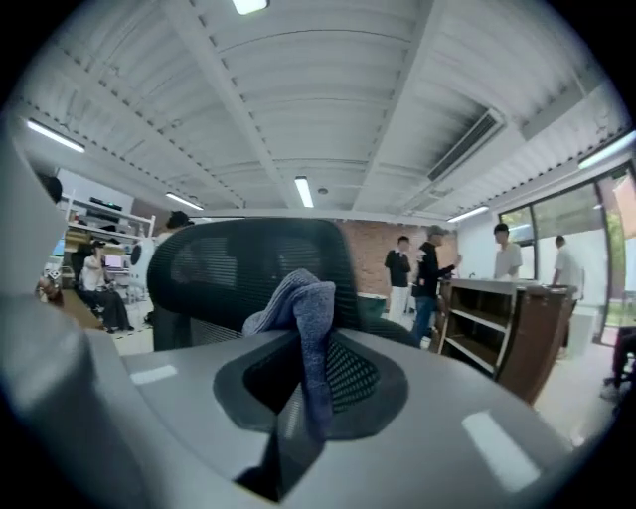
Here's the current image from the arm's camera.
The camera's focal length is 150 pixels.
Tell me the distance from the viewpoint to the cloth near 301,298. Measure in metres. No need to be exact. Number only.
0.09
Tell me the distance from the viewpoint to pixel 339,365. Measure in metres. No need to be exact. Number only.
0.08
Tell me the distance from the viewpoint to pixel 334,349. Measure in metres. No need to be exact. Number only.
0.08
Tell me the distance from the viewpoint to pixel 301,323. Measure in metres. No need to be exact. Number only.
0.09
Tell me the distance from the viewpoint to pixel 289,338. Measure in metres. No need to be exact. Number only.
0.08
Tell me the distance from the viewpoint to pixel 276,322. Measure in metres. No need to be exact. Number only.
0.09
